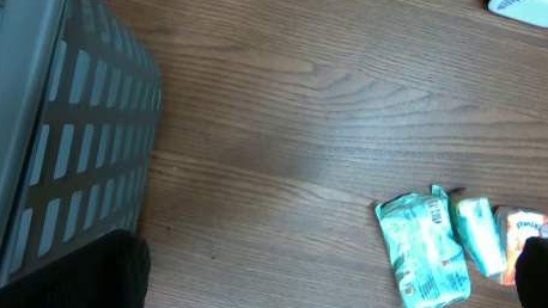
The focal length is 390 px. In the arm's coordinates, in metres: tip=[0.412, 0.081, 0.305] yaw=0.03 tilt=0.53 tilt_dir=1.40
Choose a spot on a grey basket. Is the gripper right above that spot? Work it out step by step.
Grey basket: at (22, 84)
Spot straight below the gripper: (292, 166)
Gap right in the picture ~ -0.093 m
Gap up in the picture ~ 0.045 m
Picture right, in the arm's axes = (cos(yaw), sin(yaw)) = (cos(0.03), sin(0.03)) = (1.000, 0.030)
Picture up, in the arm's axes = (-sin(yaw), cos(yaw)) = (-0.030, 1.000)
Move = gap right * picture right + gap up * picture up = -0.093 * (1.000, 0.030) + 0.045 * (-0.030, 1.000) = (-0.094, 0.042) m
Target = tip + move = (0.412, 0.081) + (-0.094, 0.042) = (0.318, 0.123) m
Distance to move = sqrt((-0.094)**2 + 0.042**2) = 0.103 m
Lined up (within 0.02 m)? 0.103 >= 0.02, so no
